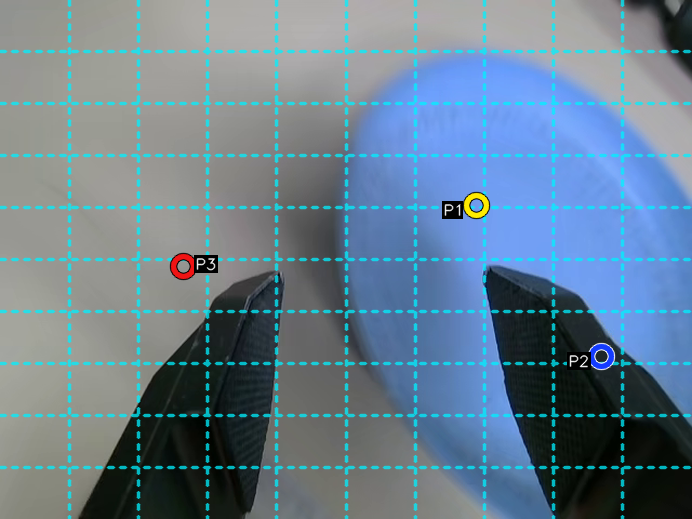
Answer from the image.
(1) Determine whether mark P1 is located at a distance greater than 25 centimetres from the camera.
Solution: no
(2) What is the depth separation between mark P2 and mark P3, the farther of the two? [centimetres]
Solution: 6.9 centimetres
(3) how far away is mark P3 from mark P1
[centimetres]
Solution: 12.5 centimetres
